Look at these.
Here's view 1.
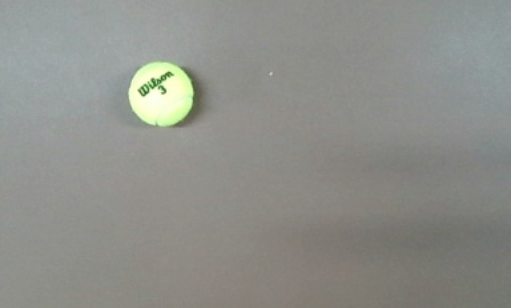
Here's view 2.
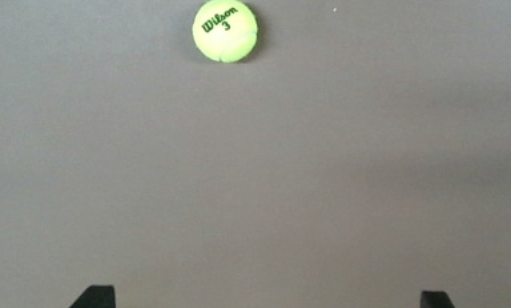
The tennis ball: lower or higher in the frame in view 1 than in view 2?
lower
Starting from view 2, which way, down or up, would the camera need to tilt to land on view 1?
up
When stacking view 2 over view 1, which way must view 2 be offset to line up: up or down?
down
